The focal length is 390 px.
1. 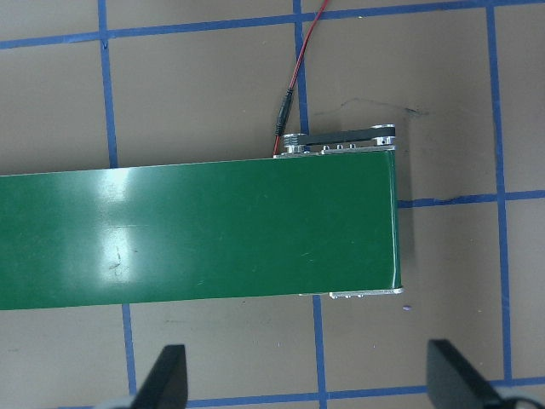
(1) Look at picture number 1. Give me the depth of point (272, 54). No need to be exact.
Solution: ~49 cm.
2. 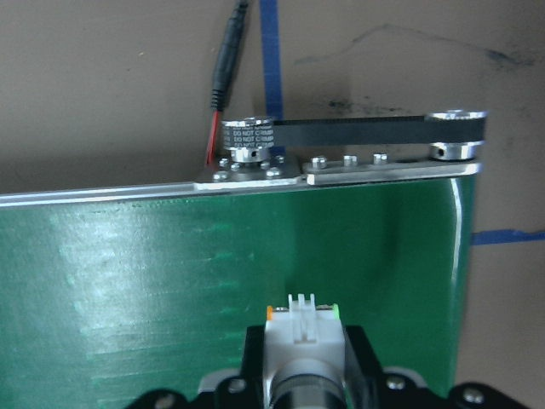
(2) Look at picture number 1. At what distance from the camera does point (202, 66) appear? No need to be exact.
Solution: ~49 cm.
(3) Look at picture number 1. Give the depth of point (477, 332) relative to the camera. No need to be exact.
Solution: ~50 cm.
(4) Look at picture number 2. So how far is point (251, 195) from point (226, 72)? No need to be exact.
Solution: ~8 cm.
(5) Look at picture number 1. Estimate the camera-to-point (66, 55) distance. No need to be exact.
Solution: ~49 cm.
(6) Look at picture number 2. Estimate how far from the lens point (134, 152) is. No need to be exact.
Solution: ~24 cm.
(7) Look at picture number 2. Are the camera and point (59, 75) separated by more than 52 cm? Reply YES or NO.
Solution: NO.
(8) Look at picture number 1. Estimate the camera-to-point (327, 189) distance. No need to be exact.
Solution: ~43 cm.
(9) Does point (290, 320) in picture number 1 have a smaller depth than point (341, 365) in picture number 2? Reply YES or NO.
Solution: NO.
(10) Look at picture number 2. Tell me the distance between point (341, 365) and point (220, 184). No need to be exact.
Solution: ~9 cm.
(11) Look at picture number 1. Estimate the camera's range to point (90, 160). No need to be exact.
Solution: ~50 cm.
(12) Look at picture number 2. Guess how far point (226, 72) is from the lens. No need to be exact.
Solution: ~22 cm.
